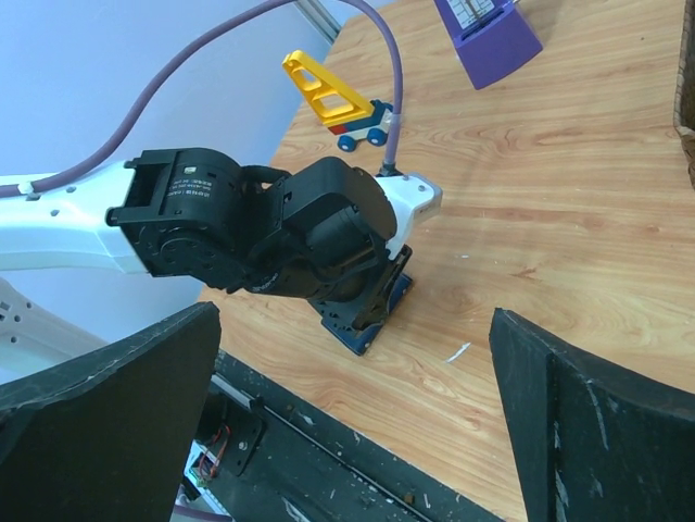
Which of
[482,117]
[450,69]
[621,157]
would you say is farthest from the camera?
[450,69]

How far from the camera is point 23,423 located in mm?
68

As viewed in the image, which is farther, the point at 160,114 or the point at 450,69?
the point at 160,114

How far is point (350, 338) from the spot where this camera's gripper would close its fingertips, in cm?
37.8

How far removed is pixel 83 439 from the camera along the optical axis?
0.08 meters

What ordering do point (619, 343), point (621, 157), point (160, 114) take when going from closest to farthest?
point (619, 343) < point (621, 157) < point (160, 114)

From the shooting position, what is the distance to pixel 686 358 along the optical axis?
0.32 meters

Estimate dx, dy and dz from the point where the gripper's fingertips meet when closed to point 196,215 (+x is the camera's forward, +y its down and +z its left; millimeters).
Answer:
(132, -44, 91)

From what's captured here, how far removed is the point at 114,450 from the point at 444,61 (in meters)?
0.70

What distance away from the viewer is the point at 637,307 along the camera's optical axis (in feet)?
1.16

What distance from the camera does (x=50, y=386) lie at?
8.8cm

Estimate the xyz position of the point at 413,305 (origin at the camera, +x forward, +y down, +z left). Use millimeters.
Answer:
(508, 48, -72)

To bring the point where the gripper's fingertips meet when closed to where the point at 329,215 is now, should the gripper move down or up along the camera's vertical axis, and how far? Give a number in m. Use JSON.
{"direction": "up", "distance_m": 0.046}

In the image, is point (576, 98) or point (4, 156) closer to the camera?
point (576, 98)

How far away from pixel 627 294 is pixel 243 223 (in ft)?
0.99

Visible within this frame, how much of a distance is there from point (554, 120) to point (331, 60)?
1.868 ft

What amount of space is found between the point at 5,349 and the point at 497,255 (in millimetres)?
452

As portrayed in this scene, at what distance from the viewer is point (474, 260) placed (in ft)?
1.57

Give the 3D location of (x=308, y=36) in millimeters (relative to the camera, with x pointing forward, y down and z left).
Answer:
(994, -479, 81)

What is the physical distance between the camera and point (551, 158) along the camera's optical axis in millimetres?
473

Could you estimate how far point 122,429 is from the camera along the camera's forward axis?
0.306ft

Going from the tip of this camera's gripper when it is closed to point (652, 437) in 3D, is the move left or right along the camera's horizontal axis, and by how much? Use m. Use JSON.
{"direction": "right", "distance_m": 0.039}

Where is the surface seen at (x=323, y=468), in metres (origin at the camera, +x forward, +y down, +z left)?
(0.492, 0.218, 0.025)

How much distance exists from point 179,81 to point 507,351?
877mm

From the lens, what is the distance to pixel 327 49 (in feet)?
3.39

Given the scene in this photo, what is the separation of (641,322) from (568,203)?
5.34 inches

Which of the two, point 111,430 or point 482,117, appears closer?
point 111,430
